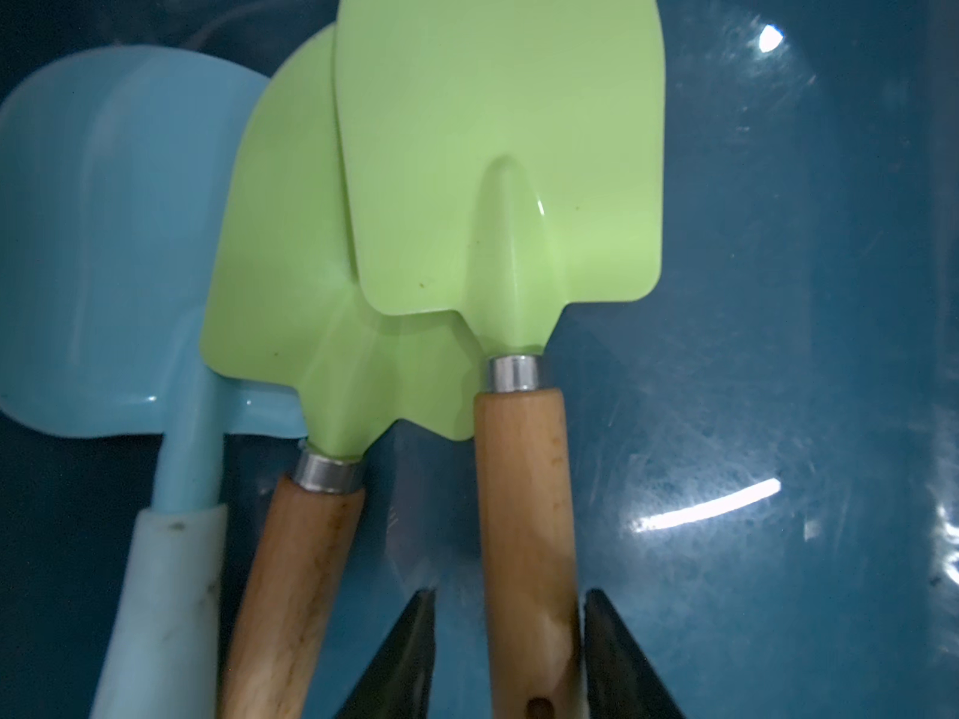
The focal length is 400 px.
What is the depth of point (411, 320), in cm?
9.9
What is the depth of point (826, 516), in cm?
11.1
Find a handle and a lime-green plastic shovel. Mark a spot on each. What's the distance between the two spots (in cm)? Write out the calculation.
Handle: pixel (519, 600), depth ≈ 7.9 cm
Lime-green plastic shovel: pixel (291, 328), depth ≈ 9.6 cm
Offset across the image ≈ 7.4 cm
Depth offset = 9.6 - 7.9 = 1.7 cm
Straight-line distance = √(offset across the image² + depth offset²) = √(7.4² + 1.7²) = 7.6 cm
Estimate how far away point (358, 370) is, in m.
0.099
